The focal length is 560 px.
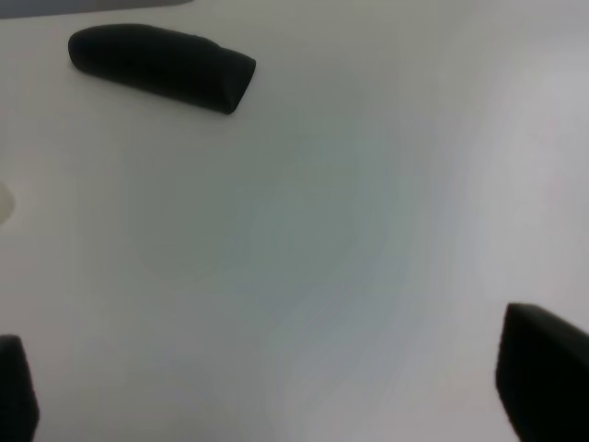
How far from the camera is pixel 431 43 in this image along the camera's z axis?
0.57m

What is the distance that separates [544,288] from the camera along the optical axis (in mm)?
410

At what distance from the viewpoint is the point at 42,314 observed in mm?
423

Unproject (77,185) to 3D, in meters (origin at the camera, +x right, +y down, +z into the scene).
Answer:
(-0.192, -0.041, 0.492)

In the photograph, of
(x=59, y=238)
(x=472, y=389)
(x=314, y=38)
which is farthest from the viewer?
(x=314, y=38)

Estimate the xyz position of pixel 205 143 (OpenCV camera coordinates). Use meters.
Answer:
(-0.085, -0.081, 0.511)

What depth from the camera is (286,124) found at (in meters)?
0.52

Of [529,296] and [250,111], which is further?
[250,111]

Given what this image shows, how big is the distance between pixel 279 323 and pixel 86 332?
0.461 ft

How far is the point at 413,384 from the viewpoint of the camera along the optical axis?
377 millimetres

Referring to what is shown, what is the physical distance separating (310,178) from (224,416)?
0.21 meters

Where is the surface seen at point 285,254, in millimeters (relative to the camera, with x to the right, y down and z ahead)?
(-11, 17, 440)

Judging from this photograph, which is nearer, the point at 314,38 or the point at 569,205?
the point at 569,205

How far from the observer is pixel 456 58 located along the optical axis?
55.4cm

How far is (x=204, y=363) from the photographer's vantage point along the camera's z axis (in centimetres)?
39.4

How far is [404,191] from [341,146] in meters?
0.07

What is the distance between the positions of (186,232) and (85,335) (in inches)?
4.25

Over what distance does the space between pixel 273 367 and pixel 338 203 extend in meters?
0.15

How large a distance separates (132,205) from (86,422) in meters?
0.18

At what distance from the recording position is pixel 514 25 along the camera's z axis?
0.57 metres

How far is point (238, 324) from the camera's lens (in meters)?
0.41

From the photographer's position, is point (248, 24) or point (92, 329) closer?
point (92, 329)

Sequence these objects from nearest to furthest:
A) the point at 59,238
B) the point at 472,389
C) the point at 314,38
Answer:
the point at 472,389 → the point at 59,238 → the point at 314,38
